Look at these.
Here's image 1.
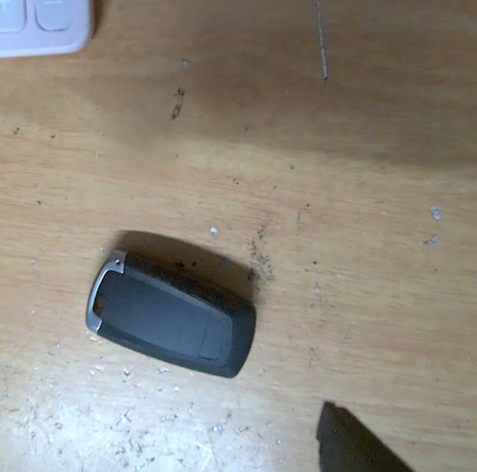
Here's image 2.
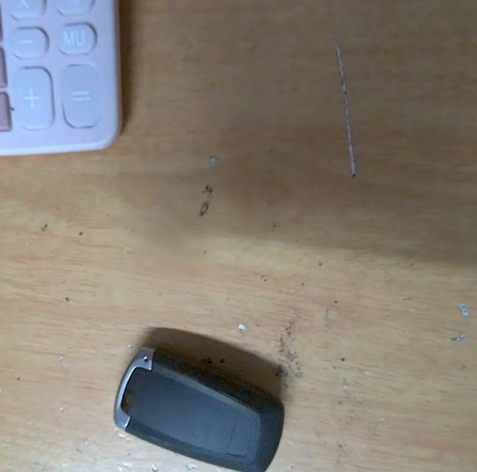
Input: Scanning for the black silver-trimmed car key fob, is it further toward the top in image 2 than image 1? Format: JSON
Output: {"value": "no"}
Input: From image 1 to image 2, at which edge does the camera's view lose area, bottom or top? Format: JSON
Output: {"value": "bottom"}
